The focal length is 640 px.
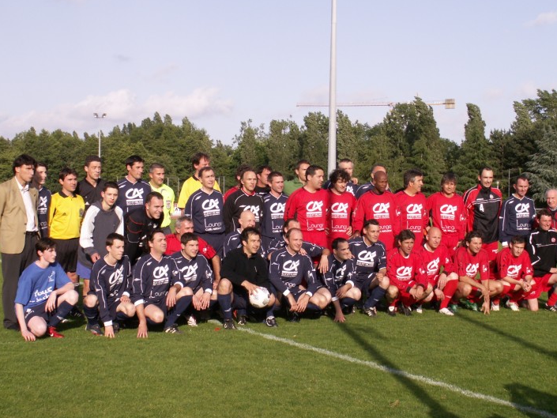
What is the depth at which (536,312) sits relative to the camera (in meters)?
8.98

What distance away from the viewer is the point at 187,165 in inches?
2785

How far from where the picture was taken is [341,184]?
863 cm

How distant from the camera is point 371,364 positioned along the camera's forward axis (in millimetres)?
5977

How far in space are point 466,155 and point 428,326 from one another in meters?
51.2

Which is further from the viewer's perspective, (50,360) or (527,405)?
(50,360)

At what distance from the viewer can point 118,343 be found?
6.90 m

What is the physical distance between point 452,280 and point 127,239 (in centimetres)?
442

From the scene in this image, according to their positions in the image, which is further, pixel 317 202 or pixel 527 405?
pixel 317 202

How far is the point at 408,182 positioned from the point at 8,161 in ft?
189

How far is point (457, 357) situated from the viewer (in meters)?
6.24

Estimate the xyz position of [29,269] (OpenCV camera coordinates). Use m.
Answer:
(-2.77, 0.68, 7.12)

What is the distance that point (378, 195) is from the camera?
29.2ft

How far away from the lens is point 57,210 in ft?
27.6

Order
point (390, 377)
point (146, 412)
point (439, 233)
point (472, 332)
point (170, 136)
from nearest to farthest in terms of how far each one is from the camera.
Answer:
point (146, 412) → point (390, 377) → point (472, 332) → point (439, 233) → point (170, 136)

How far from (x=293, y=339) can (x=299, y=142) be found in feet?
197

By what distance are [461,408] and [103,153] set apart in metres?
65.8

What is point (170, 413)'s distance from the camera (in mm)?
4623

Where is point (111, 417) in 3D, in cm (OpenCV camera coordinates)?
(-119, 149, 455)

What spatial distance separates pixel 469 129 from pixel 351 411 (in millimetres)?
61170

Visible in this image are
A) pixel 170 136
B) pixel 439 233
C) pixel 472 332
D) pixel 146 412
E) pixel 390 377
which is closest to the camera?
pixel 146 412

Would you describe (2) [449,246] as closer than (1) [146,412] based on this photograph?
No

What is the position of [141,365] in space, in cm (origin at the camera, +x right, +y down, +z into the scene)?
(-129, 146, 595)
